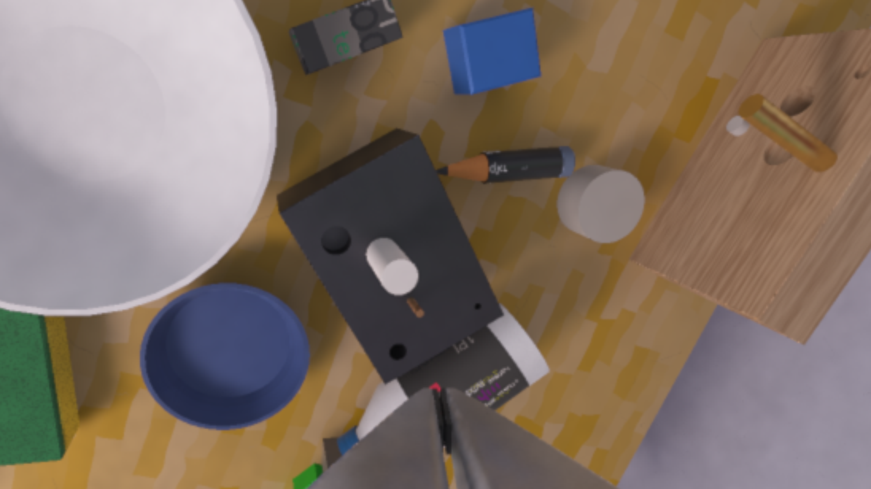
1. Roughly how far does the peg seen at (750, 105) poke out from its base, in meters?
0.06
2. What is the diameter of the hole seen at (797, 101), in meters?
0.02
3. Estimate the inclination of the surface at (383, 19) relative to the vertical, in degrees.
90
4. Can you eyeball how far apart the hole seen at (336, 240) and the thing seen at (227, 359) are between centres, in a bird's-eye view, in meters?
0.09
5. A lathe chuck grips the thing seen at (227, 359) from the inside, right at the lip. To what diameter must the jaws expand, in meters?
0.09
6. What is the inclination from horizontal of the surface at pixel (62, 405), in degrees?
89
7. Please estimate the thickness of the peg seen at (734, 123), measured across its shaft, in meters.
0.01
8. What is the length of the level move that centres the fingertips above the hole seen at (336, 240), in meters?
0.01
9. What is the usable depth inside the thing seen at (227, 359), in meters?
0.02
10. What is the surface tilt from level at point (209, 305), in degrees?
0
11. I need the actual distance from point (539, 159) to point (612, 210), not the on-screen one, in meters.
0.06
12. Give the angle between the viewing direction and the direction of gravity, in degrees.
23
